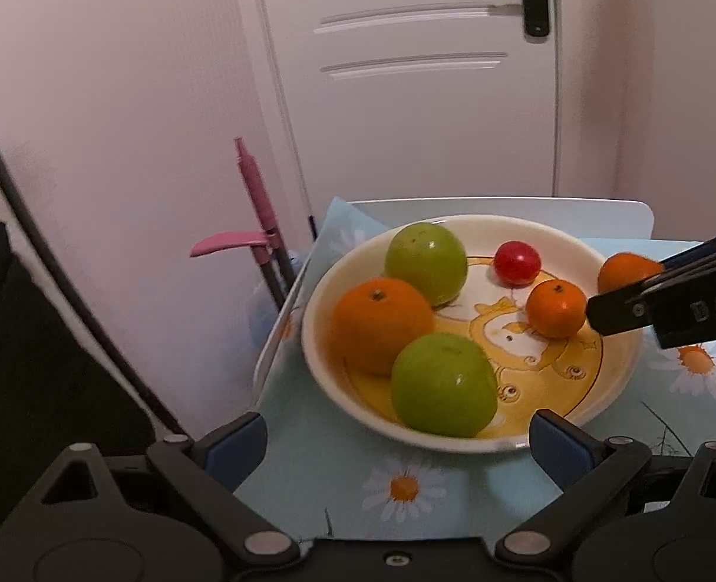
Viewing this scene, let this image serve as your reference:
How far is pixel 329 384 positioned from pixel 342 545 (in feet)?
0.52

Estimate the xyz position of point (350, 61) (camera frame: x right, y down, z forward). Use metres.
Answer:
(-0.030, -0.616, 1.068)

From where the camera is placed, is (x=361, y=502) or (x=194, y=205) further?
(x=194, y=205)

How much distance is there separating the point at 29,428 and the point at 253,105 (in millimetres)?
1039

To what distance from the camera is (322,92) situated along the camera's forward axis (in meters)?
1.14

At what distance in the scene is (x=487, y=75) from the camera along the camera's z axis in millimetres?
1012

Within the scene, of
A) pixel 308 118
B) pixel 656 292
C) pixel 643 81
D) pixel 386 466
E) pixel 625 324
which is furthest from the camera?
pixel 308 118

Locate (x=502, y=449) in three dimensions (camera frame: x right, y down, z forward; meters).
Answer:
(0.062, 0.068, 0.173)

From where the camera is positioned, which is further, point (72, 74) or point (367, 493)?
point (72, 74)

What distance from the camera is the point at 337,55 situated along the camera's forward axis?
3.492 ft

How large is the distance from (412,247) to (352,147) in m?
1.04

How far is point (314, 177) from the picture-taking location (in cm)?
131.1

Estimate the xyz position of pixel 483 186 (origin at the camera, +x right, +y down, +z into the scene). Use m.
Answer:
(0.361, -0.308, 1.223)

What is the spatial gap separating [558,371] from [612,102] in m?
1.08

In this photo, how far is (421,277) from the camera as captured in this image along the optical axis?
0.27 m

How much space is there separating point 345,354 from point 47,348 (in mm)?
365

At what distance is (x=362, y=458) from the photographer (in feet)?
0.71

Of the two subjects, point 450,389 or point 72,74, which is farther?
point 72,74

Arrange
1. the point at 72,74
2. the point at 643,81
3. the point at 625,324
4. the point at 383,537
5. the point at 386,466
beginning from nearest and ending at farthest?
1. the point at 625,324
2. the point at 383,537
3. the point at 386,466
4. the point at 72,74
5. the point at 643,81

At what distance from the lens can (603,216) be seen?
313 mm

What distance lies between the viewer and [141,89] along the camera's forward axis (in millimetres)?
701

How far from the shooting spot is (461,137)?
1142 millimetres
